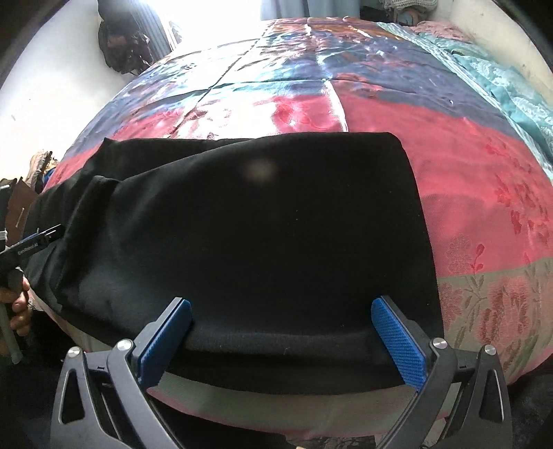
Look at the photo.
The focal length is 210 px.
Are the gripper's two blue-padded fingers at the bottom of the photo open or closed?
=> open
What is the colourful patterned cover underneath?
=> The colourful patterned cover is under the black cloth.
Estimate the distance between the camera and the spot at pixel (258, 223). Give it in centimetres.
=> It's 12.1 centimetres away.
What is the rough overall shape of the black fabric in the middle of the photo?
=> roughly rectangular
